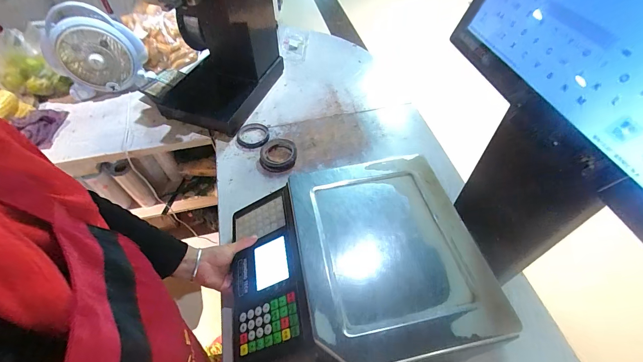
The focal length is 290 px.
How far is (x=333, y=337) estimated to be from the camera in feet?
1.352

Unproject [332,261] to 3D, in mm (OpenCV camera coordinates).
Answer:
(18, 134, 487)

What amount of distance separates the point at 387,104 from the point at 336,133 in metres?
0.219

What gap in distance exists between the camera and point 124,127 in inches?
34.98

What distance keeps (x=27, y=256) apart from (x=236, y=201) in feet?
1.706

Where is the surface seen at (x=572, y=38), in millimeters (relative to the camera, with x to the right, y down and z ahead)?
(249, -141, 290)

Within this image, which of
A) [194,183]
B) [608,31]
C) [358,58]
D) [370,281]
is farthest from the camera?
[194,183]

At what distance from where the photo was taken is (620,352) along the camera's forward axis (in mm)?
1461

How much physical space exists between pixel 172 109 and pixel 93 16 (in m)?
0.315

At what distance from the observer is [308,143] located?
2.798 feet

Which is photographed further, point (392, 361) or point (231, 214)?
point (231, 214)

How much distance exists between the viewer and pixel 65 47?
0.860m

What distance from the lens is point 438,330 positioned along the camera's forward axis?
0.409 m

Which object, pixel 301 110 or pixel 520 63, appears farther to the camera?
pixel 301 110

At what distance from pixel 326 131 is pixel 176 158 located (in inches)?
23.60

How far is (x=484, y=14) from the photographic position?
38.8 cm

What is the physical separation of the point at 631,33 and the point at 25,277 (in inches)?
19.63

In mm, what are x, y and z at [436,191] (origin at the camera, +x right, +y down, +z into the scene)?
(218, 20, 558)

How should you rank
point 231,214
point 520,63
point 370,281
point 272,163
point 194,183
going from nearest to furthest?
point 520,63, point 370,281, point 231,214, point 272,163, point 194,183

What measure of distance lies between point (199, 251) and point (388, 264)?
0.343m

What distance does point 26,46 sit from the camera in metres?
0.878

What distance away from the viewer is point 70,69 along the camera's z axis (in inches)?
35.40

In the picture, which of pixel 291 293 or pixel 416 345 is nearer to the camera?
pixel 416 345
